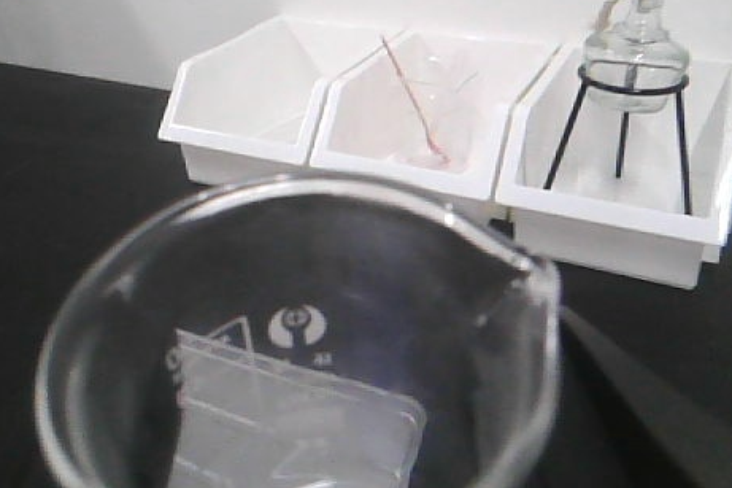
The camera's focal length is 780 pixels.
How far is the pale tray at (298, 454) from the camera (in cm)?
11.4
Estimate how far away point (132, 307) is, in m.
0.106
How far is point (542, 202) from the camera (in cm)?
57.4
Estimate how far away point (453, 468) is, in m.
0.108
